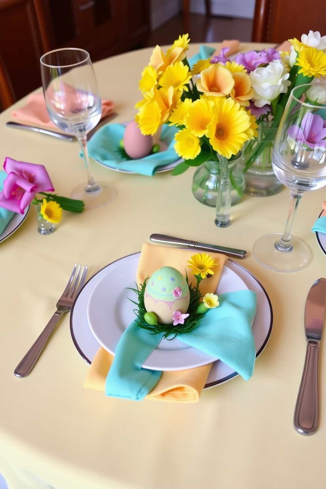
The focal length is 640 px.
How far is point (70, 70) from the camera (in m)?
0.98
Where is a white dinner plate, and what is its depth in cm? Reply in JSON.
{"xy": [218, 367], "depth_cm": 77.1}
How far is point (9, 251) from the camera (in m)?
0.98
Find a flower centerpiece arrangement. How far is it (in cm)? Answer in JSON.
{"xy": [198, 112], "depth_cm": 85.6}
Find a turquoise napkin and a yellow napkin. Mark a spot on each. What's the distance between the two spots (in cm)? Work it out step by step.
Turquoise napkin: pixel (204, 337), depth ≈ 78.5 cm
Yellow napkin: pixel (168, 379), depth ≈ 75.9 cm
Difference across the image ≈ 6.4 cm
Depth difference = 78.5 - 75.9 = 2.6 cm
Total distance = √(difference across the image² + depth difference²) = √(6.4² + 2.6²) = 6.9 cm
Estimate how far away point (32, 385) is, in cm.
78.9
